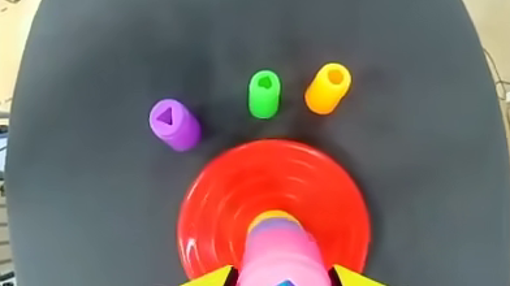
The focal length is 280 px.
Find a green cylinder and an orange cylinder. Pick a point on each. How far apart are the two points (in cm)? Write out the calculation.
Green cylinder: pixel (263, 89), depth ~ 20.4 cm
Orange cylinder: pixel (329, 85), depth ~ 21.1 cm
Gap in the image plane ~ 5.2 cm
Depth gap = 21.1 - 20.4 = 0.7 cm
Total distance = sqrt(gap in the image plane**2 + depth gap**2) = sqrt(5.2**2 + 0.7**2) = 5.2 cm
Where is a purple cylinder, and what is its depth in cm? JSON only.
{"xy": [173, 124], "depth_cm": 19.3}
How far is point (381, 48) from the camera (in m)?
0.278
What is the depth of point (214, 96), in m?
0.253
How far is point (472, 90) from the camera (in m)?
0.288
